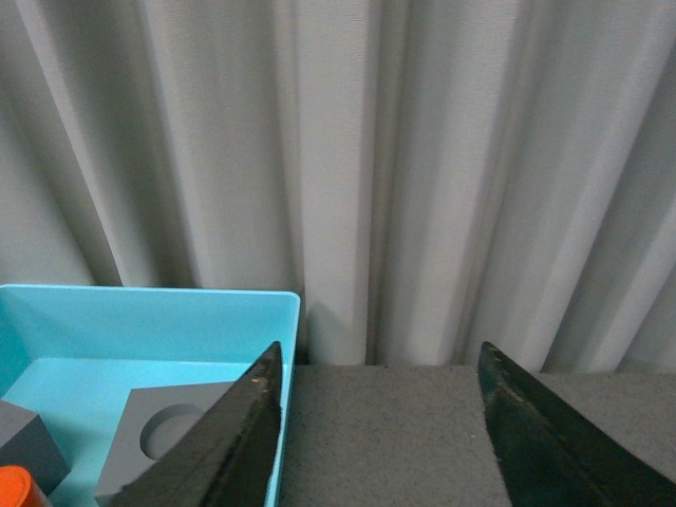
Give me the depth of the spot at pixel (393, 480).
15 inches.
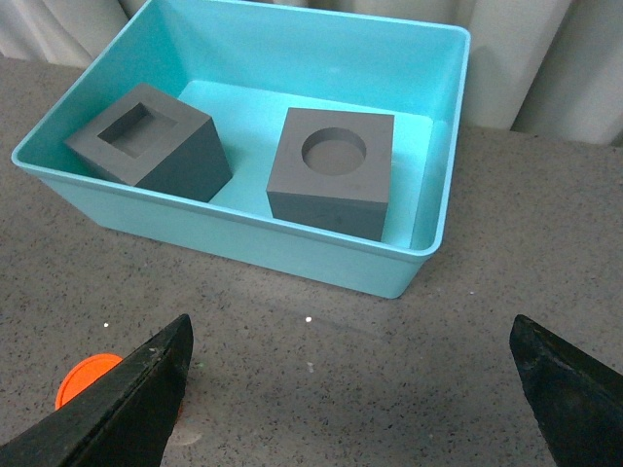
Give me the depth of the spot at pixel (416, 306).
13 inches.
